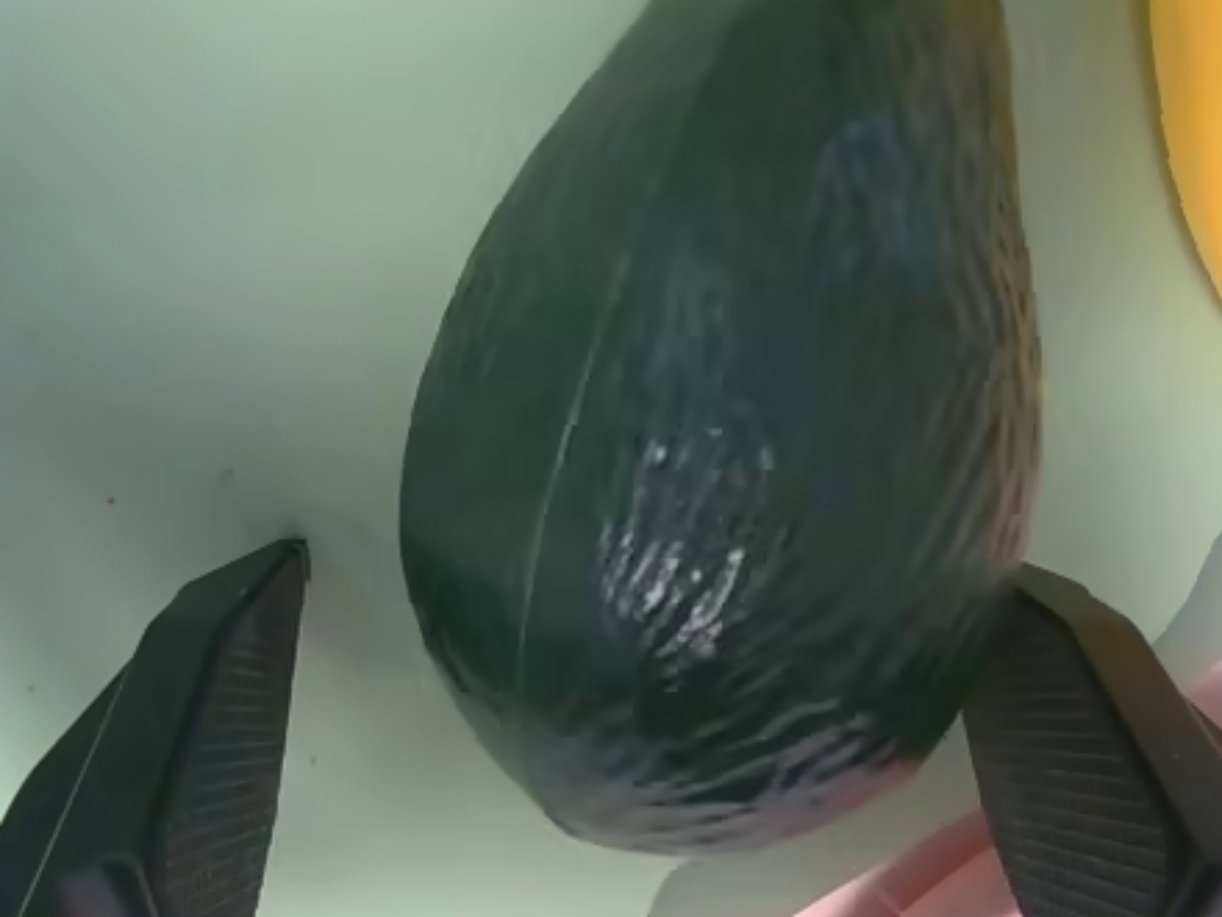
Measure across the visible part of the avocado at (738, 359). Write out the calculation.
Actual span ≈ 5.7 cm
Endpoints: (429, 359), (1037, 359)
Apparent span = 1037 - 429 = 608 px
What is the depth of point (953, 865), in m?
0.177
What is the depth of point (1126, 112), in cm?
13.8
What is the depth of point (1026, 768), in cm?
10.4
